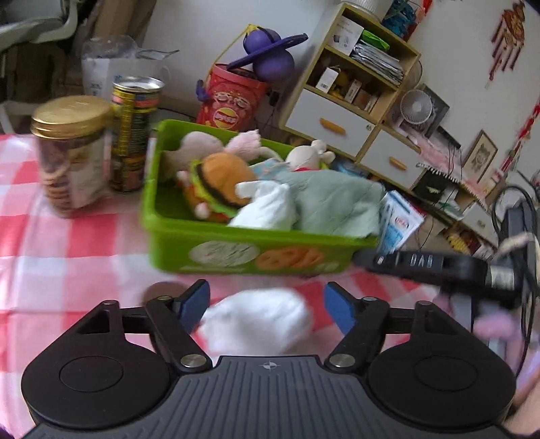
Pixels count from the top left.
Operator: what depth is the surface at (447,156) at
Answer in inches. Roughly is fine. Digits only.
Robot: 45
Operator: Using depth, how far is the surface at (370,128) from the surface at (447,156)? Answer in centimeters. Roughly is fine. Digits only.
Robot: 59
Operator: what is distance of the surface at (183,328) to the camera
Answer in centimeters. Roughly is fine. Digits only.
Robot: 8
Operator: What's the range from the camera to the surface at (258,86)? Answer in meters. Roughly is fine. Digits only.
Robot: 0.91
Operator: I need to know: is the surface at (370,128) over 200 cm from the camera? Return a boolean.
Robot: False
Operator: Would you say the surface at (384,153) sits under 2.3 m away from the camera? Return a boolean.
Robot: True
